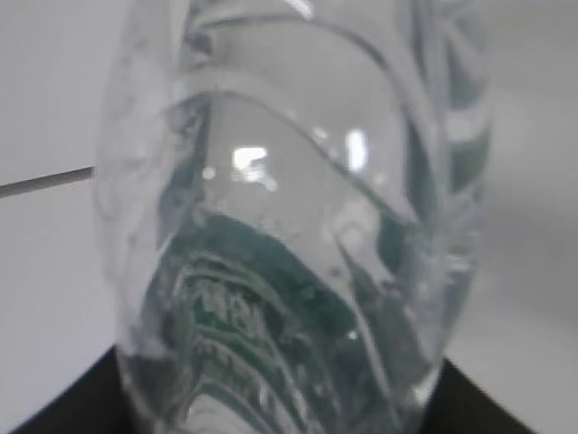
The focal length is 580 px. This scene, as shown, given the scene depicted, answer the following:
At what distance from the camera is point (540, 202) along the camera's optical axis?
23.6 centimetres

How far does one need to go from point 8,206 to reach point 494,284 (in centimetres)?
29.4

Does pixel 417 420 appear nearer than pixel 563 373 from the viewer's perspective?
Yes

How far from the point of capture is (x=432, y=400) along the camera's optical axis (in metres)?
0.09

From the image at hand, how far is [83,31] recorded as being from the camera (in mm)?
379

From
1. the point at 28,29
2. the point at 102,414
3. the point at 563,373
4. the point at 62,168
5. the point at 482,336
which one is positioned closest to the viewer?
the point at 102,414

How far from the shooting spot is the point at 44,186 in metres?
0.38

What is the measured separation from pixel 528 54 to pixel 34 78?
29.2cm

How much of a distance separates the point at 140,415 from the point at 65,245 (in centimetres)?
33.9

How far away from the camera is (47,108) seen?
1.217 feet

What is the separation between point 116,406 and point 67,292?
1.172 ft

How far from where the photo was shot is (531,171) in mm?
234

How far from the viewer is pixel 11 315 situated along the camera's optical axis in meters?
0.39

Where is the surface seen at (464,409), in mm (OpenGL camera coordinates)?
(25, -27, -85)

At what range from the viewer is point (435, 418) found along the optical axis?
0.275 ft

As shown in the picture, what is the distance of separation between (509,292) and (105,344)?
1.008 ft

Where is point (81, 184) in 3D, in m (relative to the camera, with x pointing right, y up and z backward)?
(-0.144, 0.023, -0.397)

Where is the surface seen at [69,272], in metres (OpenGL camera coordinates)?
(-0.156, -0.039, -0.410)

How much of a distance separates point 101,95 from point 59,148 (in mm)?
47

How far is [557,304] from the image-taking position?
9.54 inches

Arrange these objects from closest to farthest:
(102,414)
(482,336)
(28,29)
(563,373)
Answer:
(102,414) < (563,373) < (482,336) < (28,29)

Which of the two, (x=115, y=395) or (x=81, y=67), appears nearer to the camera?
(x=115, y=395)
